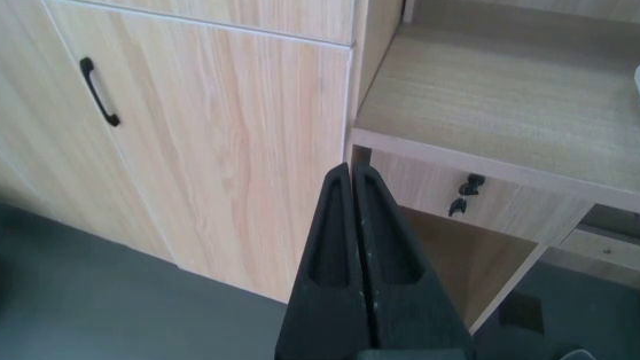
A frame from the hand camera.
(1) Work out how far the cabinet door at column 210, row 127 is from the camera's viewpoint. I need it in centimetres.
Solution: Somewhere near 51.9 cm.
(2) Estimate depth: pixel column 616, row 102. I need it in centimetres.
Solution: The camera is 48.9 cm from pixel column 616, row 102.
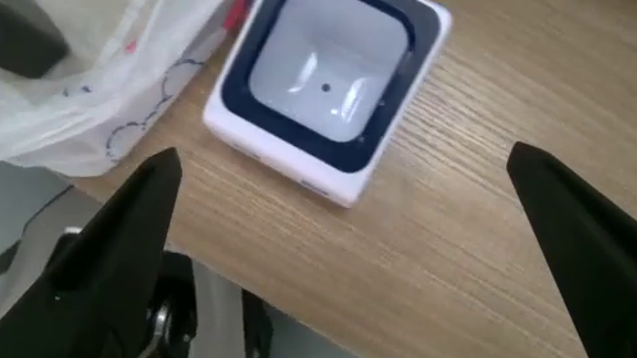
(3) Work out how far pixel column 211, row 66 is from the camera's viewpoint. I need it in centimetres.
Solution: Somewhere near 28.6 cm.
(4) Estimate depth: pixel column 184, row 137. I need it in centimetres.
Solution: The camera is 28.5 cm from pixel column 184, row 137.
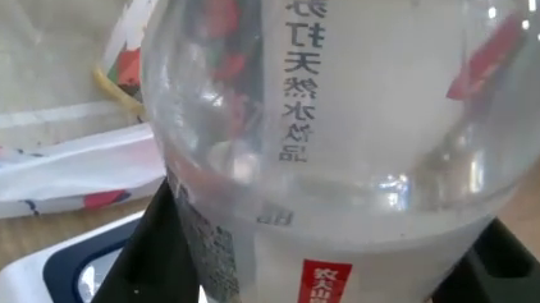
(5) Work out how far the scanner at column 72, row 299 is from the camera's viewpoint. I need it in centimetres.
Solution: Somewhere near 18.5 cm.
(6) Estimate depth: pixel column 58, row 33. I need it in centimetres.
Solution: The camera is 31.3 cm from pixel column 58, row 33.
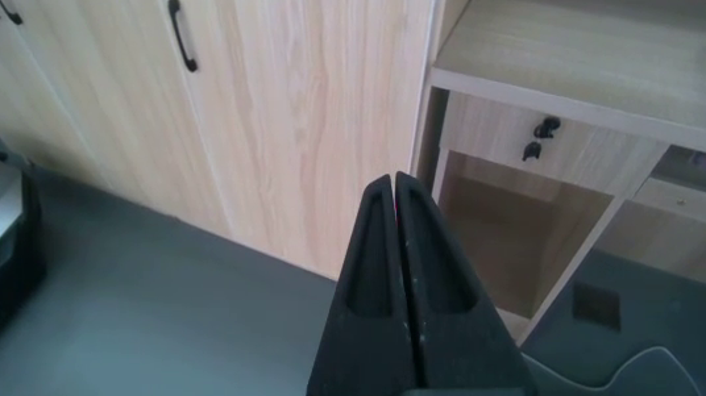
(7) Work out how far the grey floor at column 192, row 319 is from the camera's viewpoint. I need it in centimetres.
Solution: Somewhere near 94.4 cm.
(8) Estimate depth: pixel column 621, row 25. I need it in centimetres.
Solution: The camera is 60.6 cm from pixel column 621, row 25.
